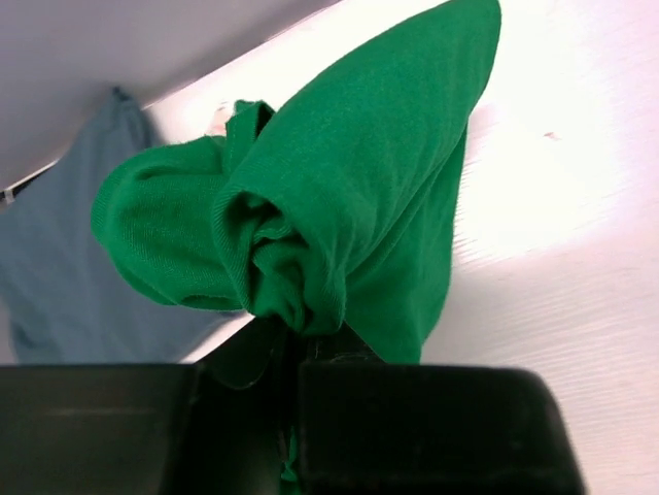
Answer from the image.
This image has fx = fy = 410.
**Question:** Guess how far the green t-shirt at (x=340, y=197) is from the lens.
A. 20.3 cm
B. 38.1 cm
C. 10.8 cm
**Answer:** C.

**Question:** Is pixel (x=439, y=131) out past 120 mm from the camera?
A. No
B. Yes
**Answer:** B.

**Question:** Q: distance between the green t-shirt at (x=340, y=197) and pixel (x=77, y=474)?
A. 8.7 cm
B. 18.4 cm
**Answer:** A.

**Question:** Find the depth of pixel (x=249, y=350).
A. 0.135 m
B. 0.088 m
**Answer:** B.

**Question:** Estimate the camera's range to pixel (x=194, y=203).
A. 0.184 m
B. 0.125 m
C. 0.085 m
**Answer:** B.

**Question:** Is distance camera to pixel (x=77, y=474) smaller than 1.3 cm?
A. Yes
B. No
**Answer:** B.

